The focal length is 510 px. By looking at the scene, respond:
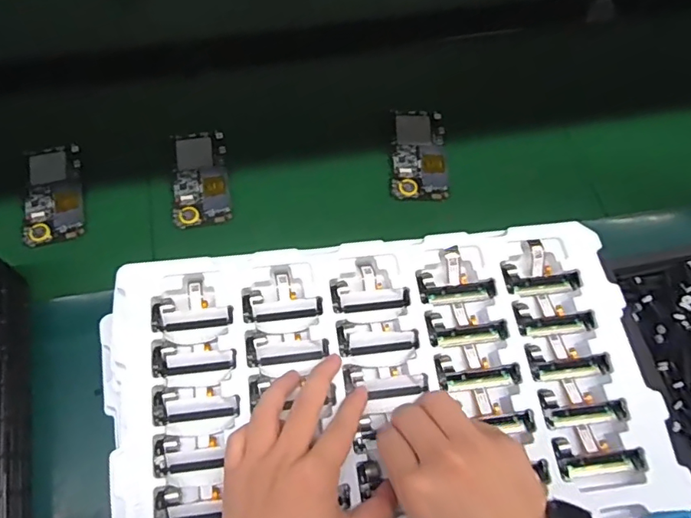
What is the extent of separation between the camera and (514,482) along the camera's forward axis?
0.330m

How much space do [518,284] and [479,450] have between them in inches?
7.29

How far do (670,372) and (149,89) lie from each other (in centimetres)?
65.7

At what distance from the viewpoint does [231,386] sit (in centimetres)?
40.5

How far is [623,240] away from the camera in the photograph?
573mm

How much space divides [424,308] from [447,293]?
32 millimetres

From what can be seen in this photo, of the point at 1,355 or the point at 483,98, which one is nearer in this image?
the point at 1,355

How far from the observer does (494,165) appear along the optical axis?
623 mm

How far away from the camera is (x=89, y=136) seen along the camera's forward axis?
0.585 m

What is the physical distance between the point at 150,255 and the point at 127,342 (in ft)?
0.444

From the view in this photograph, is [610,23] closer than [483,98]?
No

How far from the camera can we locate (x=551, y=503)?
338 millimetres

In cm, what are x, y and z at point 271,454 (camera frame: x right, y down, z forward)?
(-5.4, 13.9, 36.1)

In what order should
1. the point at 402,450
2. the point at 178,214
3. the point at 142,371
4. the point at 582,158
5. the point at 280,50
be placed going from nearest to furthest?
the point at 402,450 → the point at 142,371 → the point at 178,214 → the point at 582,158 → the point at 280,50

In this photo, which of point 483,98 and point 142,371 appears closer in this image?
point 142,371

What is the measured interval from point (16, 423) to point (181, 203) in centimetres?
26.7

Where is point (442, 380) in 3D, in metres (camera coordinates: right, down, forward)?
(0.077, 0.099, 0.431)

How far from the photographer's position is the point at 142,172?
57.2 cm

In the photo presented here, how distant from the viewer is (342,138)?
24.52 inches

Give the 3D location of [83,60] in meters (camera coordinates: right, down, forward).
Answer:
(-0.353, -0.265, 0.655)

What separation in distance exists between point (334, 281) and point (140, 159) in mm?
297

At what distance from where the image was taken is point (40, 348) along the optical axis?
464mm

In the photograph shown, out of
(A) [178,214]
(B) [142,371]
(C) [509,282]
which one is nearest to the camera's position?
(B) [142,371]
